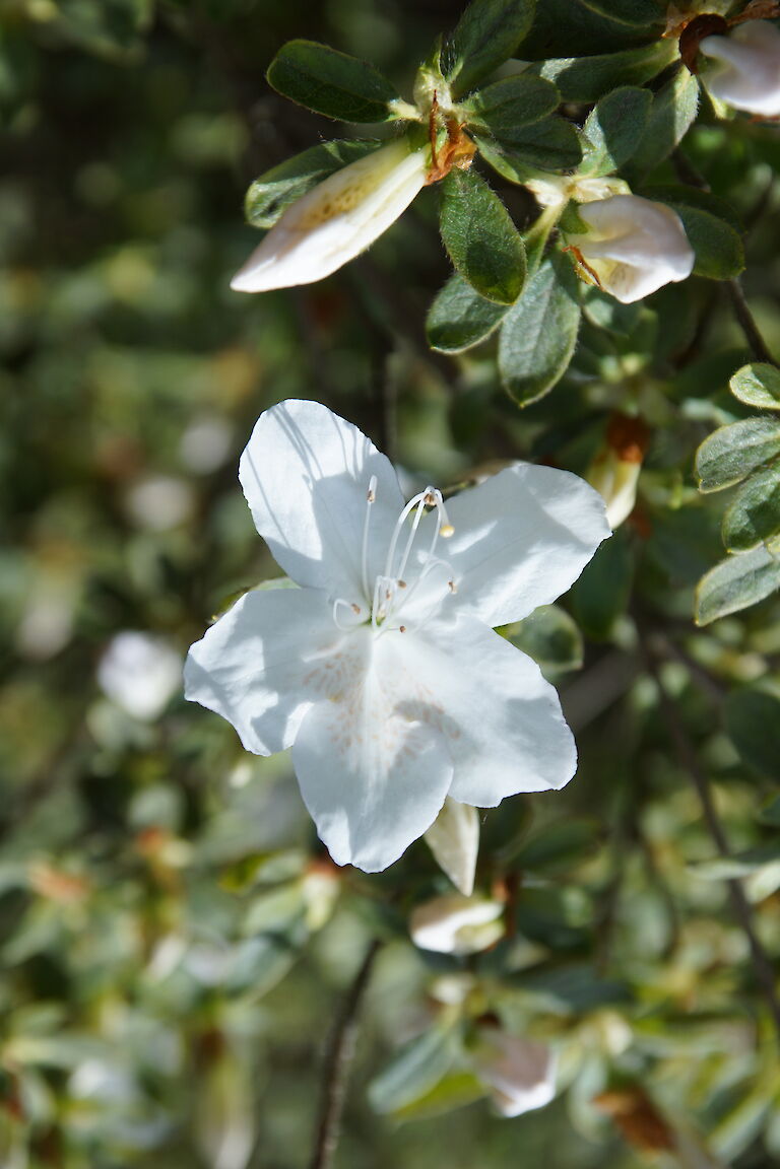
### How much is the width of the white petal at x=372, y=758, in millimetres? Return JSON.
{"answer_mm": 19}

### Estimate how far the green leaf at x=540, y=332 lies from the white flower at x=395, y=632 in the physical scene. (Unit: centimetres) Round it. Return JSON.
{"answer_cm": 4}

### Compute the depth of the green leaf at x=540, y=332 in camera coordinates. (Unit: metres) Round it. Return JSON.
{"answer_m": 0.21}

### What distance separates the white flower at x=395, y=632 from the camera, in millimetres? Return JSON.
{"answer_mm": 220}

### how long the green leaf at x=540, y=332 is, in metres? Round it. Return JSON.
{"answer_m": 0.02}

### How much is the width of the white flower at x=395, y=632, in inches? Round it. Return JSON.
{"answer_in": 2}

